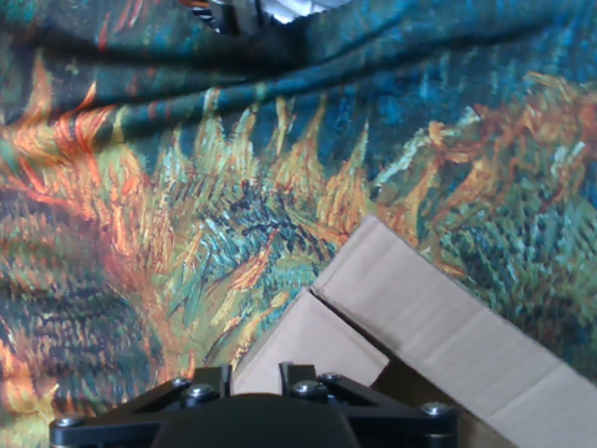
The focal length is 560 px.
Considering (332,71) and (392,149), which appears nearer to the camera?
(332,71)

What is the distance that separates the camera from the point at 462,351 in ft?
0.95

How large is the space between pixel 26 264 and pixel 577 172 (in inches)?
17.36

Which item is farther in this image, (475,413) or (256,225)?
(256,225)

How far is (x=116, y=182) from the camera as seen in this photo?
1.487 feet

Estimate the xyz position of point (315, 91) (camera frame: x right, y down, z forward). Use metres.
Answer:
(0.013, -0.107, 0.454)

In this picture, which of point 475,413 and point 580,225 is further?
point 580,225

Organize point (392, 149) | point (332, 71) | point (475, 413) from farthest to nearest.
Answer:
point (392, 149) → point (332, 71) → point (475, 413)

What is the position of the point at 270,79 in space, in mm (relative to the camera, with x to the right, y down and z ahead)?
(-21, -110, 425)

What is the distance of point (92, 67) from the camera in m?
0.46

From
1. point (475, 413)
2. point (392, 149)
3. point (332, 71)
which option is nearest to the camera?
point (475, 413)

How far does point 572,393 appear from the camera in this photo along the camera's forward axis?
0.28m

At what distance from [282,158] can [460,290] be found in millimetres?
214

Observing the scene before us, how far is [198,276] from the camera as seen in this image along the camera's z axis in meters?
0.45

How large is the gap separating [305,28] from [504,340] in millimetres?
284

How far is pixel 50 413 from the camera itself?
1.436ft

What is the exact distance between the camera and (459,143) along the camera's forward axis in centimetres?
45.5

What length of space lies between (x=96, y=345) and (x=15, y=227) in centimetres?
11.8

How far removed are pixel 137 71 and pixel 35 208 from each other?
0.461 ft

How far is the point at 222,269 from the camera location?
44.9 centimetres

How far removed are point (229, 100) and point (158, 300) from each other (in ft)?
0.55

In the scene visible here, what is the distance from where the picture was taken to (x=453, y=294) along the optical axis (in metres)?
0.28

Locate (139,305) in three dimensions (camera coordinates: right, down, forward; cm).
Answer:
(-12.7, 6.5, 44.5)
